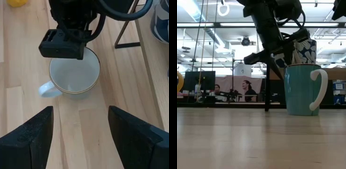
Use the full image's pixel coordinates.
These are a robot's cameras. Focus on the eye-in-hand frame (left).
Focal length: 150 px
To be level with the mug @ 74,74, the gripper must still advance 0.164 m.
